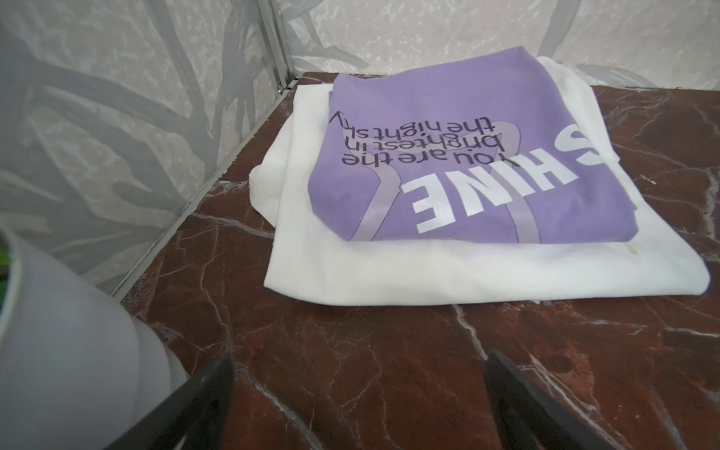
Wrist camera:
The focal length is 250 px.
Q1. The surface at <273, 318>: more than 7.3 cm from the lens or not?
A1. yep

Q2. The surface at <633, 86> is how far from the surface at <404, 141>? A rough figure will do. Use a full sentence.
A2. The estimated distance from the surface at <633, 86> to the surface at <404, 141> is 37 cm.

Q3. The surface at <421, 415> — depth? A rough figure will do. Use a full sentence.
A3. The surface at <421, 415> appears at a camera distance of 14 cm.

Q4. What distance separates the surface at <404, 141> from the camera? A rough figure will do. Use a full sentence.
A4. The image puts the surface at <404, 141> at a depth of 20 cm.

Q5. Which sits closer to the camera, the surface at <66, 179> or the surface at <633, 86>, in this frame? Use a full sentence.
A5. Between the surface at <66, 179> and the surface at <633, 86>, the one closer to the camera is the surface at <66, 179>.

